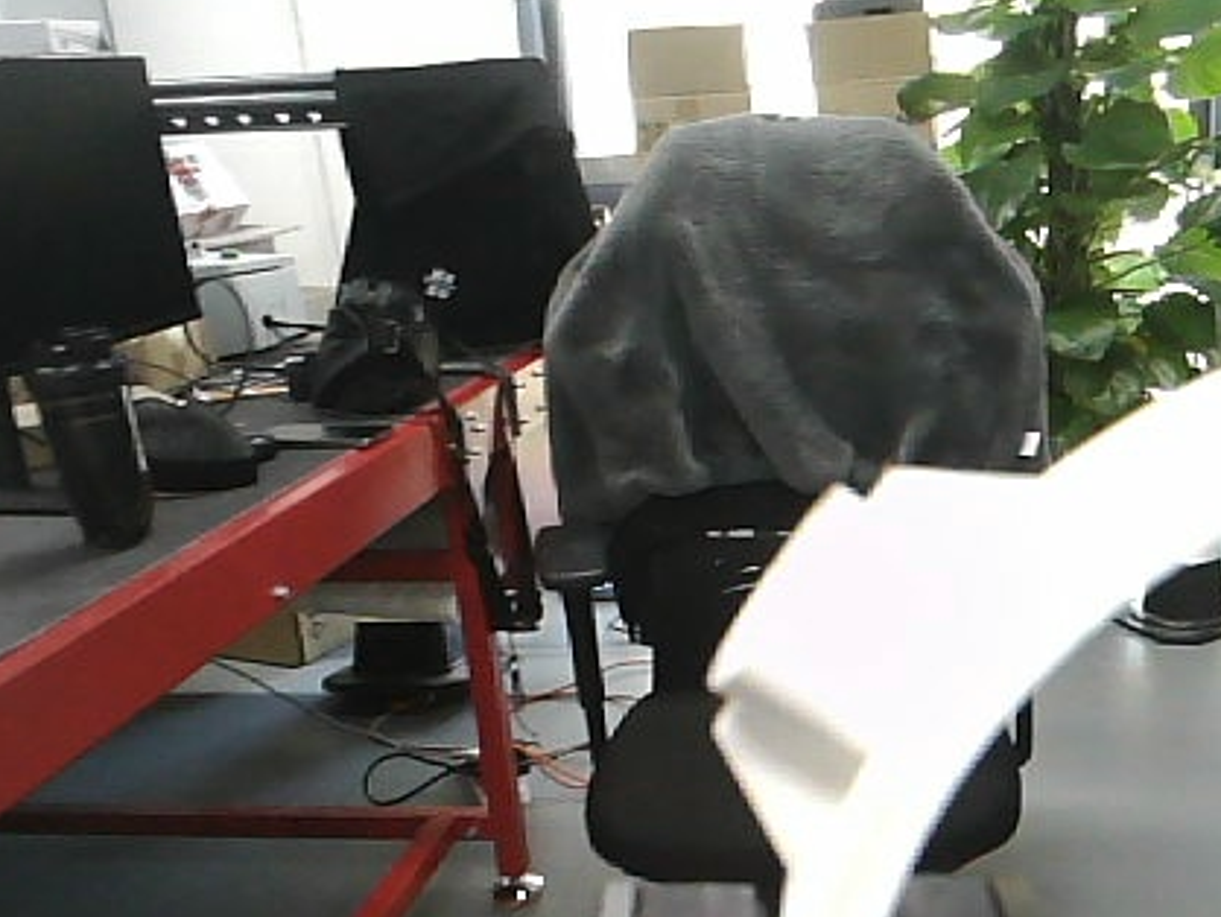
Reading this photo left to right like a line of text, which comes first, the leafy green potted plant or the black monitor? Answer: the black monitor
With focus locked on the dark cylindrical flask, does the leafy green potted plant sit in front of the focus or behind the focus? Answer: behind the focus
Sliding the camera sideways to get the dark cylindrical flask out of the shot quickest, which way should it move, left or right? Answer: right
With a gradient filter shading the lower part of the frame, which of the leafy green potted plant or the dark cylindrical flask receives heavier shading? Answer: the dark cylindrical flask
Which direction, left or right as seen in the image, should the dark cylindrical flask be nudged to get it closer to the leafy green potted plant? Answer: right
